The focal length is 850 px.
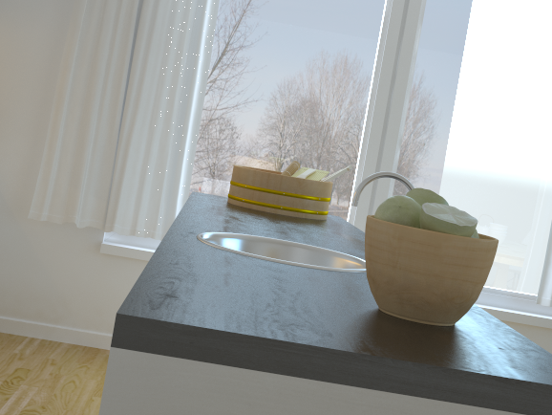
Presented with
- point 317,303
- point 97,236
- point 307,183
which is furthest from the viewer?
point 97,236

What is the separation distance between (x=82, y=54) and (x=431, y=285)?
3.36 meters

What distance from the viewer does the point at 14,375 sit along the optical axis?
12.3 ft

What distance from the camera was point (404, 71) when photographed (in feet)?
14.7

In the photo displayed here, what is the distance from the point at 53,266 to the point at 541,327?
259 centimetres

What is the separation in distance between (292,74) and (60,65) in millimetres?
1210

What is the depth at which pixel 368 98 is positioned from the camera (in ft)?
14.8

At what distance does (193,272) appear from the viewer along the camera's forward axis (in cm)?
139

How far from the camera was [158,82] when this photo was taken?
4266 mm

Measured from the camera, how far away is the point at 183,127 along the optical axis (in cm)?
429

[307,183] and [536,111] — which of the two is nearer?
[307,183]

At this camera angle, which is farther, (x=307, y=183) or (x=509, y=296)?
(x=509, y=296)

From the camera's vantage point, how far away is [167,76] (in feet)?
13.9

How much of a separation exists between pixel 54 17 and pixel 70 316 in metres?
1.55

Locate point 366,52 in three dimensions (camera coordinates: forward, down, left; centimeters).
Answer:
(450, -83, -48)

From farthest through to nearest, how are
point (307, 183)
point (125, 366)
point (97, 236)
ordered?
point (97, 236) > point (307, 183) > point (125, 366)

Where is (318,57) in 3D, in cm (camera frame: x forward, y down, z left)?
(448, -80, -23)

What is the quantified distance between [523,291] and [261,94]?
1.77m

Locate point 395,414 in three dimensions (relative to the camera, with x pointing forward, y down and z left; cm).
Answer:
(102, 24, -14)

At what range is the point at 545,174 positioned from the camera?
181 inches

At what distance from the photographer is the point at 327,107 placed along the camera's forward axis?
450 cm

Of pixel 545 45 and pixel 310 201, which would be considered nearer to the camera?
pixel 310 201

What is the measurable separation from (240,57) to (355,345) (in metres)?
3.55
